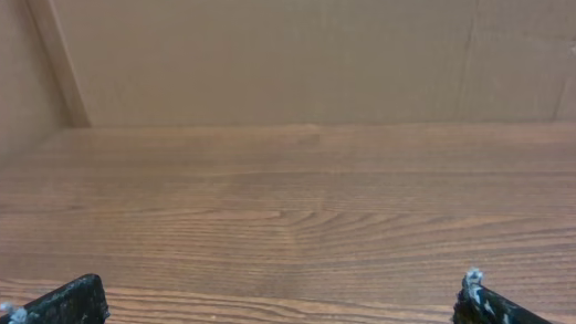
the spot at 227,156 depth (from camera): 55.0 cm
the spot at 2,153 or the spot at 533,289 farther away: the spot at 2,153
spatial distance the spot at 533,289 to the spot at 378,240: 13.2 cm
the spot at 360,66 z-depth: 57.9 cm
